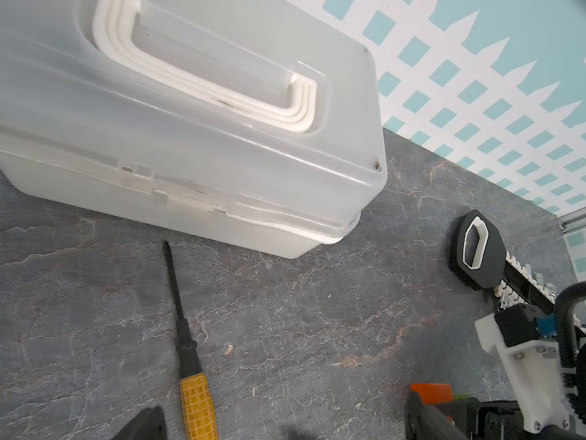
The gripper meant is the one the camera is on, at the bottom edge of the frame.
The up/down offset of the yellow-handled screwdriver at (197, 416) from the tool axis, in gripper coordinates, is 101 mm down.
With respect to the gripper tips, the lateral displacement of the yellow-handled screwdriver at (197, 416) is 60 mm left.
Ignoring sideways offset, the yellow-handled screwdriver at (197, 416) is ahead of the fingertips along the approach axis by 81 mm.
